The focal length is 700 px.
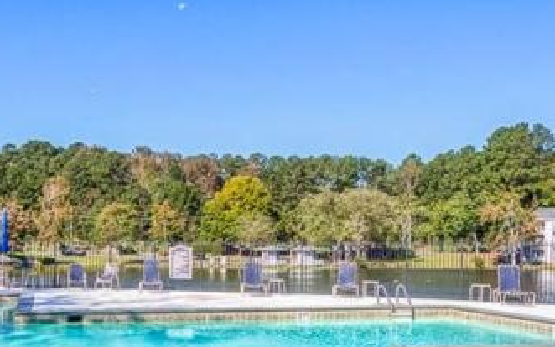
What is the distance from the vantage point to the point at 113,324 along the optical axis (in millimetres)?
11836

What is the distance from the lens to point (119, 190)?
51.6 m

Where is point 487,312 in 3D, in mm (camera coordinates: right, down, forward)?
(3474, 2382, 12322)

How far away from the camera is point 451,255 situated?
41837 millimetres

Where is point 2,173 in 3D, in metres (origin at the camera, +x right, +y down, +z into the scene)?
(-21.37, -0.07, 52.30)

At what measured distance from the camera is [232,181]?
50694 mm

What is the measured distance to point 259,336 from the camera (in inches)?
445

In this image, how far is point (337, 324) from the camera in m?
12.5

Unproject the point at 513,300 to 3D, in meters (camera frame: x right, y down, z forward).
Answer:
(4.81, 2.68, 15.22)

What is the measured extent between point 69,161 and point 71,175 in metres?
3.01

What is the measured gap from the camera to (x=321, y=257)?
138ft

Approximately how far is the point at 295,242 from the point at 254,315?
32.2 m

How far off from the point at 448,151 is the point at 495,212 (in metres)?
20.7

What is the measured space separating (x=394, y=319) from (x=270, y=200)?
37925 mm

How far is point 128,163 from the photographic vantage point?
192 ft

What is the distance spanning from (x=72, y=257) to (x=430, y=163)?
35059 millimetres

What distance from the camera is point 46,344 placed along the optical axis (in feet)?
33.1

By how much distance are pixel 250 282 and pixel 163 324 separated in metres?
4.07
